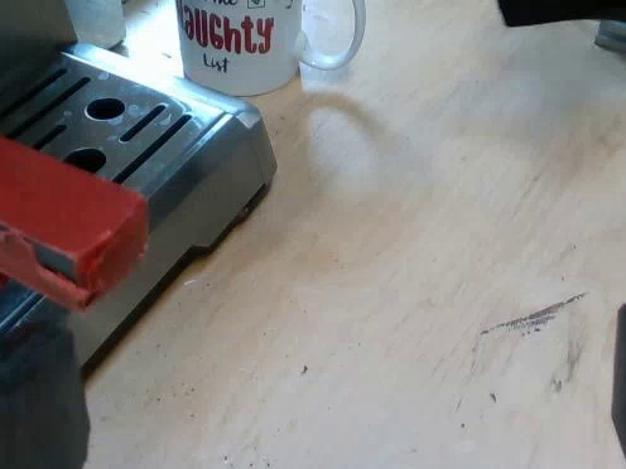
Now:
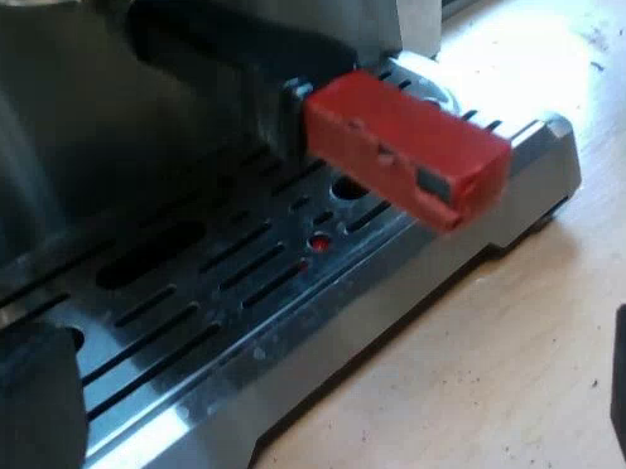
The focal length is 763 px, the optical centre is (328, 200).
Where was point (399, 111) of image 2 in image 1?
[13, 171]
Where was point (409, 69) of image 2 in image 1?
[88, 64]
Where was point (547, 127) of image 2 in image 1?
[235, 119]
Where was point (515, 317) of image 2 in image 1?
[226, 315]
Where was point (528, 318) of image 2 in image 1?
[238, 314]
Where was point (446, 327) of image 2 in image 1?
[156, 339]
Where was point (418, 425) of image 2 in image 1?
[133, 454]
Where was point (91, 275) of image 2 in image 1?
out of view
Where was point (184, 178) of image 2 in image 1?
out of view
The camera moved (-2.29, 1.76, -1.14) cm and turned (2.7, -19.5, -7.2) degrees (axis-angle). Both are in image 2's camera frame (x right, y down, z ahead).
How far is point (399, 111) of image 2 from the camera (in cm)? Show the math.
Match in image 1: (13, 171)
Lens distortion: small
Corrected for the turn = (13, 171) rotated by (-2.7, 19.5, 7.2) degrees = (292, 187)
Shift in x = 292 − 399 = -107 px
Pixels from centre = 292 − 328 = -36 px
Depth = (focal length × move right − pixels from centre × move ahead) / shift = (763 × (-2.29) − (-36) × (-1.14)) / (-107) = (-1747.27 − 41.04) / (-107) = -1788.31 / (-107) = 16.7 cm
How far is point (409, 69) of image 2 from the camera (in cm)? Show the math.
Match in image 1: (88, 64)
Lens distortion: small
Corrected for the turn = (88, 64) rotated by (-2.7, 19.5, 7.2) degrees = (371, 94)
Shift in x = 371 − 409 = -38 px
Pixels from centre = 371 − 328 = 43 px
Depth = (focal length × move right − pixels from centre × move ahead) / shift = (763 × (-2.29) − 43 × (-1.14)) / (-38) = (-1747.27 − (-49.02)) / (-38) = -1698.25 / (-38) = 44.7 cm
